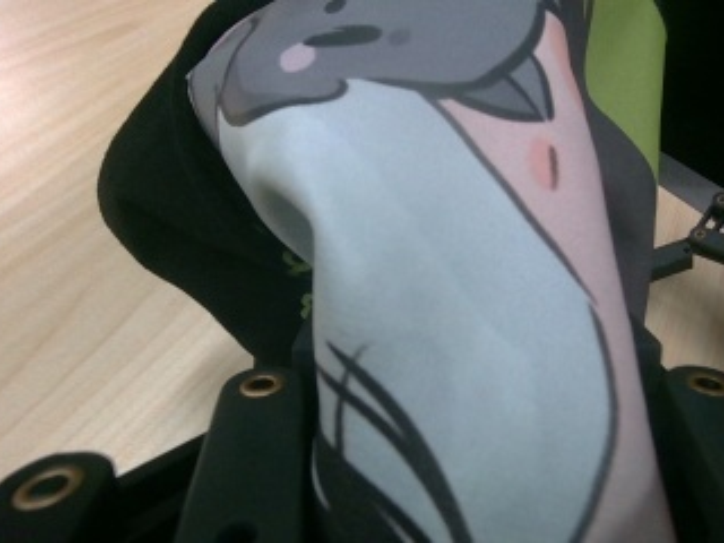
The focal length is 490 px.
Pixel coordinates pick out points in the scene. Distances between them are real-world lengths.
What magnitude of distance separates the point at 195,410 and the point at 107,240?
87 mm

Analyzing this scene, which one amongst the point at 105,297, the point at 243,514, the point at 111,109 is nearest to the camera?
the point at 243,514

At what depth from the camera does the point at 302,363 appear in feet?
0.265

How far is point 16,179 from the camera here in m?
0.232

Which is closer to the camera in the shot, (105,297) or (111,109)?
(105,297)

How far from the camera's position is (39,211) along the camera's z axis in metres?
0.227

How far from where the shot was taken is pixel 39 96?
0.256m

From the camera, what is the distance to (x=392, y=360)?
6.1 centimetres

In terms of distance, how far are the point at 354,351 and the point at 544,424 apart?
0.025 m

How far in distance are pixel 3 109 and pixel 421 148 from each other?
0.861 ft

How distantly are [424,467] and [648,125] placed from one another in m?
0.106

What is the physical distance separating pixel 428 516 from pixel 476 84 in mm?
56

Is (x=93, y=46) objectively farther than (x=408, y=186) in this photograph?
Yes

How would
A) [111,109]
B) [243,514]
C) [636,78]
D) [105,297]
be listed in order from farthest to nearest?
[111,109], [105,297], [636,78], [243,514]

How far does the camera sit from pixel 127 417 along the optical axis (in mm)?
194

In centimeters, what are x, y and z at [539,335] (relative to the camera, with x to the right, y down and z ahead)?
(2.2, 0.8, 5.9)

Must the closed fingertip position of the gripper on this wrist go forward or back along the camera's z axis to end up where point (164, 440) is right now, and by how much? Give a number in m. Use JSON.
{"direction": "forward", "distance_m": 0.082}

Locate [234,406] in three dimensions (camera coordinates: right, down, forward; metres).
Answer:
(-0.018, 0.019, 0.072)

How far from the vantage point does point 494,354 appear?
5.9 centimetres

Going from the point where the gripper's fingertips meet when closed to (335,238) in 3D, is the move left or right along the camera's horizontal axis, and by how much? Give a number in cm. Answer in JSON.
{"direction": "left", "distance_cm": 2.5}

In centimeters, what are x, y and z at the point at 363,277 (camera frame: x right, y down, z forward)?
(0.0, 0.1, 6.3)

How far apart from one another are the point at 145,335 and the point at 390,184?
0.176 meters

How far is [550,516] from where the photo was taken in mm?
53

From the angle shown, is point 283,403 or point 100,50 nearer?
point 283,403

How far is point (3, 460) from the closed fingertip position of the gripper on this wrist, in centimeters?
17.1

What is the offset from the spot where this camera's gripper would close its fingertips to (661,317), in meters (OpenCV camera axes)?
(0.153, 0.021, 0.158)

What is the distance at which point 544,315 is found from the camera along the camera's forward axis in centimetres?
5.9
